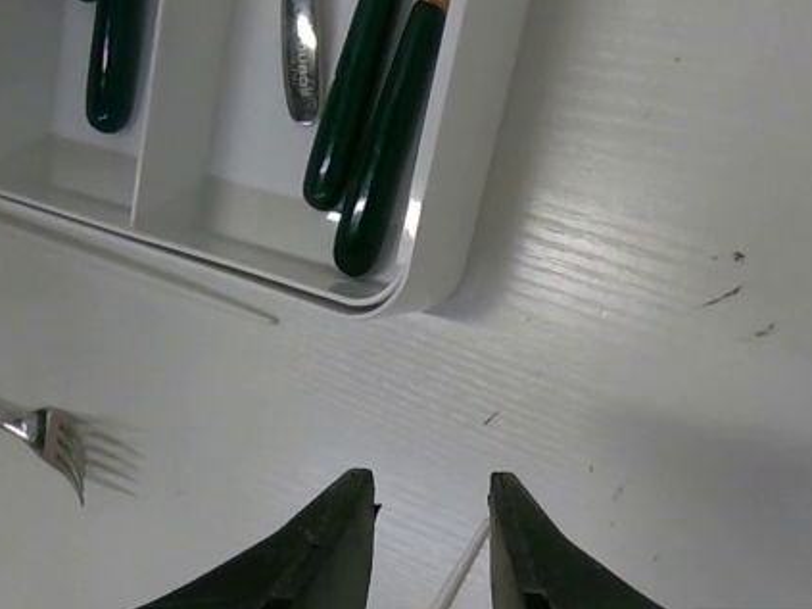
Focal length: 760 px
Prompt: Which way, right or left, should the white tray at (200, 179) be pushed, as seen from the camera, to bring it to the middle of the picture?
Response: Right.

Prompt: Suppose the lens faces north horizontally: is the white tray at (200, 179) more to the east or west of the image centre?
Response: West.

